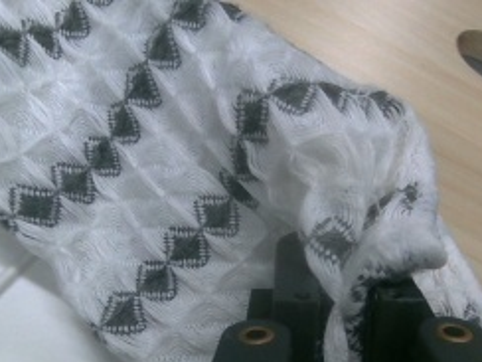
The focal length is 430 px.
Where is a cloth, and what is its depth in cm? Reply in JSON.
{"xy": [155, 139], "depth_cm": 9.6}
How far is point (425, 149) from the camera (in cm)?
8.6
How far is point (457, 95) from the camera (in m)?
0.220
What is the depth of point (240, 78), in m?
0.088
